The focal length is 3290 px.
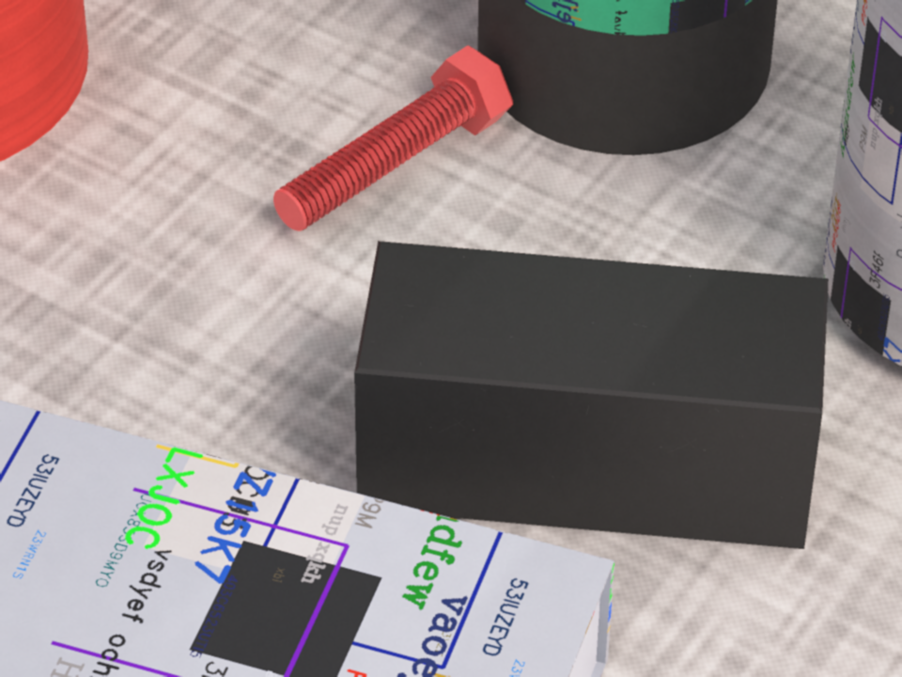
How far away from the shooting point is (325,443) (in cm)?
75.9

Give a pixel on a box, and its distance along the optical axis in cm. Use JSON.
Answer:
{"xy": [591, 393], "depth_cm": 70.8}

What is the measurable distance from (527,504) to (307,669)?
0.284 ft

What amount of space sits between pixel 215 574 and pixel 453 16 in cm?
22.6

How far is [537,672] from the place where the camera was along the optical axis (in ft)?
2.200

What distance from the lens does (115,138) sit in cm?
82.9

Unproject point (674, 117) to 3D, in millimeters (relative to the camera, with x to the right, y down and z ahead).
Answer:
(56, -55, 819)

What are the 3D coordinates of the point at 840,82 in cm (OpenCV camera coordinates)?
(10.0, -6.6, 84.6)

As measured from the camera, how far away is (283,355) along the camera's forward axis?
778 mm

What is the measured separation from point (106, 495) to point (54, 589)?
0.027 meters

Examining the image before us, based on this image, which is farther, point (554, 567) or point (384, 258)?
point (384, 258)

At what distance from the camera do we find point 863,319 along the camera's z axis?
0.770 meters

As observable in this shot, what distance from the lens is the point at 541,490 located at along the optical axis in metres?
0.733

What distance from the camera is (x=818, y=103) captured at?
84.0 centimetres

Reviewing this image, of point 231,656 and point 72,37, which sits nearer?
point 231,656

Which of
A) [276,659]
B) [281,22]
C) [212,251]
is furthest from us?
[281,22]

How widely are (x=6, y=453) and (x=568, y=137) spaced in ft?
0.614

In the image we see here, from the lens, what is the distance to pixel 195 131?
832 millimetres
